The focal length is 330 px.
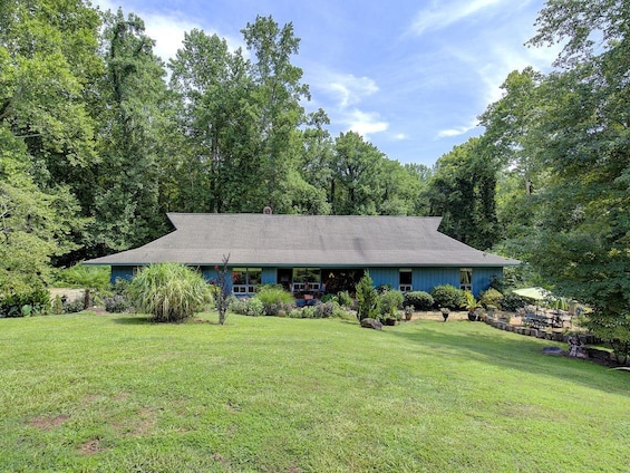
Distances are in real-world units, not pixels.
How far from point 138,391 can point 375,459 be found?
3187 mm

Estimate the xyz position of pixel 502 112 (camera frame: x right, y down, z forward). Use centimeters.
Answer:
(1471, -982, 2698)

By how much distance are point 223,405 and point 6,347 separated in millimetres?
5120

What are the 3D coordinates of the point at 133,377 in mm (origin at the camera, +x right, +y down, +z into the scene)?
(-2735, 2114, 4885)

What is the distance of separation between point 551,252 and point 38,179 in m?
27.2

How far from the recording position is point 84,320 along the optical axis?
9425 millimetres

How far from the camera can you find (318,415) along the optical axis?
414cm

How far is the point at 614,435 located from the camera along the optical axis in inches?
177

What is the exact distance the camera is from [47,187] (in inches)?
829

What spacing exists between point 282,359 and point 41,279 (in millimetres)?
12273

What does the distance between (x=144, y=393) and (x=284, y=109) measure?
27.3 metres

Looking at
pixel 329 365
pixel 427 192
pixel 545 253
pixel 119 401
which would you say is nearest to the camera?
pixel 119 401

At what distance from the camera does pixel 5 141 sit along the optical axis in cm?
1714

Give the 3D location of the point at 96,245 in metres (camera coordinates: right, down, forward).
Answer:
(-16.39, 0.70, 24.24)

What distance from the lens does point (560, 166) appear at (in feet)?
38.9

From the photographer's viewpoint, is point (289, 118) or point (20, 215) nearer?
point (20, 215)

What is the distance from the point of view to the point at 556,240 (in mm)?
11668

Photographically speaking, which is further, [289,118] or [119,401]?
[289,118]

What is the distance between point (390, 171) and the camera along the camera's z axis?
3693 centimetres

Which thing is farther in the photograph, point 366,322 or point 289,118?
point 289,118

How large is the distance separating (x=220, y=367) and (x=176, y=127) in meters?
28.7

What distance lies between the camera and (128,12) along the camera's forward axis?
81.4ft

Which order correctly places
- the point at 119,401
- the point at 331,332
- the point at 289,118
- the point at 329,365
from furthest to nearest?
the point at 289,118 → the point at 331,332 → the point at 329,365 → the point at 119,401
